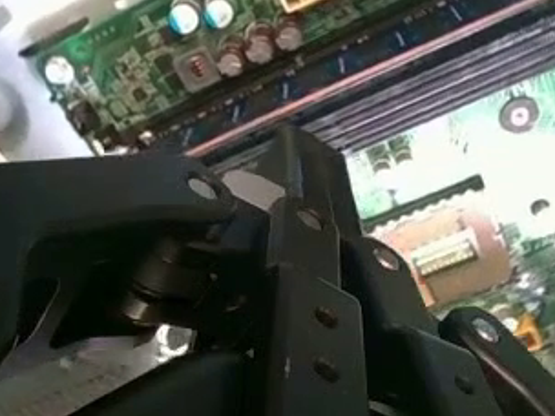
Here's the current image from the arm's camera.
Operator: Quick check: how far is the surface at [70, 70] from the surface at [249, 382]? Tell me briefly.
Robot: Estimated: 0.154 m.
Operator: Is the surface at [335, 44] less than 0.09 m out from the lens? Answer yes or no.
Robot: No.
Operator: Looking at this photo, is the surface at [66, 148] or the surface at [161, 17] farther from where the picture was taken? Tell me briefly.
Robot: The surface at [66, 148] sits farther back.
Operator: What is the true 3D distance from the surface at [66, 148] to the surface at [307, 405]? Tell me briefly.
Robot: That's roughly 0.182 m.
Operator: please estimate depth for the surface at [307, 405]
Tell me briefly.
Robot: Estimated at 0.075 m.
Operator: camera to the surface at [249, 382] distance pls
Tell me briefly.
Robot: Its depth is about 0.083 m.
